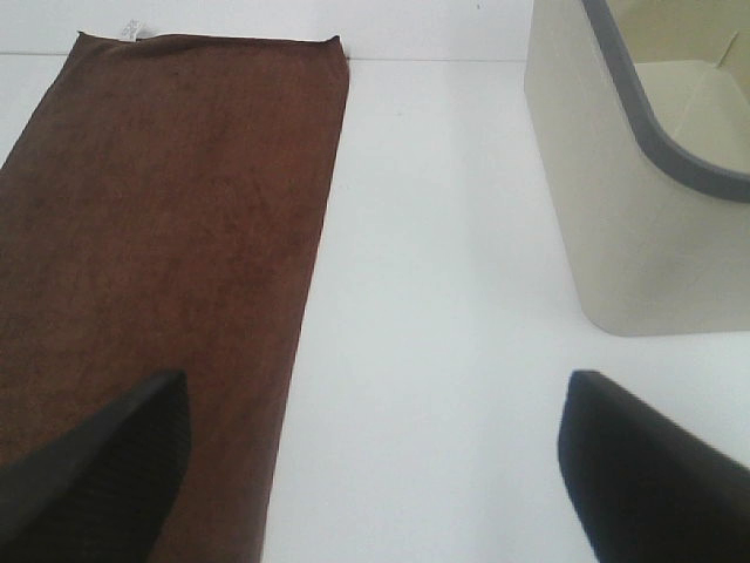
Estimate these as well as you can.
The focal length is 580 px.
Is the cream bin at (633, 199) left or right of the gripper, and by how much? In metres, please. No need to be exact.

Right by 0.16 metres

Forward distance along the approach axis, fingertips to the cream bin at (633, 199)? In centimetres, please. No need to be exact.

23 centimetres

